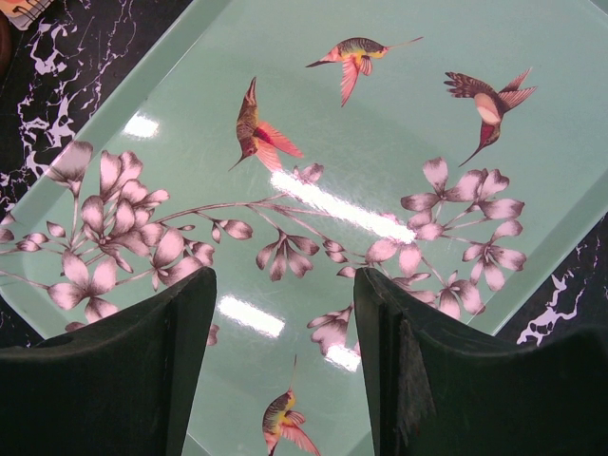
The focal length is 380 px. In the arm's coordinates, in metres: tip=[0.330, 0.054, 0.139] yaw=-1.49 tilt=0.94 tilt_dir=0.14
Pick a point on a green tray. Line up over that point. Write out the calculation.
Green tray: at (380, 123)
Spot straight below the gripper: (301, 264)
Error right in the image: about 0.056 m
Error up in the image: about 0.100 m
Image right, in the arm's axes = (cos(yaw), sin(yaw)) = (cos(-1.49), sin(-1.49)) = (0.081, -0.997)
Image up, in the arm's axes = (-sin(yaw), cos(yaw)) = (0.997, 0.081)
Move = error right * image right + error up * image up = 0.056 * (0.081, -0.997) + 0.100 * (0.997, 0.081) = (0.104, -0.048) m
Target = tip + move = (0.330, 0.054) + (0.104, -0.048) = (0.434, 0.006) m
Length of the move = sqrt(0.104^2 + (-0.048)^2) = 0.115 m
Lined up before the move (within 0.02 m)? 0.115 >= 0.02, so no
